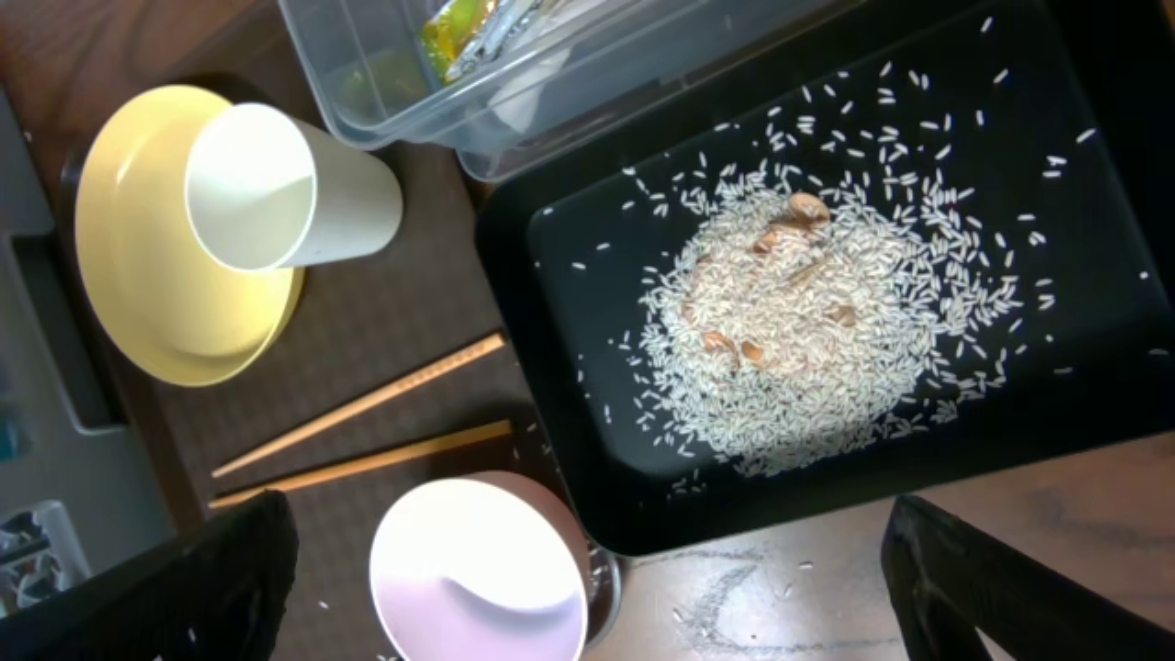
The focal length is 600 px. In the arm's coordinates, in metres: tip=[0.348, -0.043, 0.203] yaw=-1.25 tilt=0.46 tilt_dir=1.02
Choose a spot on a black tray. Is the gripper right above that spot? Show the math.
Black tray: pixel (1084, 52)
Spot straight below the gripper: (712, 366)
Error right in the image ~ 0.142 m
Error up in the image ~ 0.134 m
Image right, in the arm's axes = (cos(yaw), sin(yaw)) = (cos(-1.25), sin(-1.25)) = (0.315, -0.949)
Image up, in the arm's axes = (-sin(yaw), cos(yaw)) = (0.949, 0.315)
Move = error right * image right + error up * image up = 0.142 * (0.315, -0.949) + 0.134 * (0.949, 0.315) = (0.172, -0.093) m
New position = tip + move = (0.348, -0.043) + (0.172, -0.093) = (0.520, -0.136) m
Length of the move = sqrt(0.172**2 + (-0.093)**2) = 0.196 m
Lined up (within 0.02 m)? 0.196 >= 0.02, so no
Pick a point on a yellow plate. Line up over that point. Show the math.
Yellow plate: pixel (193, 314)
Spot straight below the gripper: (712, 366)
Error right in the image ~ -0.336 m
Error up in the image ~ 0.018 m
Image right, in the arm's axes = (cos(yaw), sin(yaw)) = (cos(-1.25), sin(-1.25)) = (0.315, -0.949)
Image up, in the arm's axes = (-sin(yaw), cos(yaw)) = (0.949, 0.315)
Move = error right * image right + error up * image up = -0.336 * (0.315, -0.949) + 0.018 * (0.949, 0.315) = (-0.089, 0.325) m
New position = tip + move = (0.348, -0.043) + (-0.089, 0.325) = (0.259, 0.282) m
Length of the move = sqrt((-0.089)**2 + 0.325**2) = 0.337 m
Already lined up (within 0.02 m)? 0.337 >= 0.02, so no
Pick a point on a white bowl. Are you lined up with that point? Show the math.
White bowl: pixel (480, 549)
Spot straight below the gripper: (712, 366)
Error right in the image ~ -0.128 m
Error up in the image ~ -0.111 m
Image right, in the arm's axes = (cos(yaw), sin(yaw)) = (cos(-1.25), sin(-1.25)) = (0.315, -0.949)
Image up, in the arm's axes = (-sin(yaw), cos(yaw)) = (0.949, 0.315)
Move = error right * image right + error up * image up = -0.128 * (0.315, -0.949) + (-0.111) * (0.949, 0.315) = (-0.146, 0.087) m
New position = tip + move = (0.348, -0.043) + (-0.146, 0.087) = (0.202, 0.044) m
Length of the move = sqrt((-0.146)**2 + 0.087**2) = 0.170 m
Lined up (within 0.02 m)? 0.170 >= 0.02, so no
